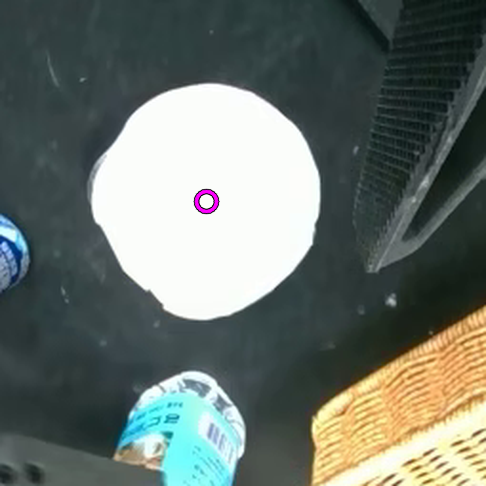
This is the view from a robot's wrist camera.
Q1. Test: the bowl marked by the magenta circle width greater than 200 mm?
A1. no

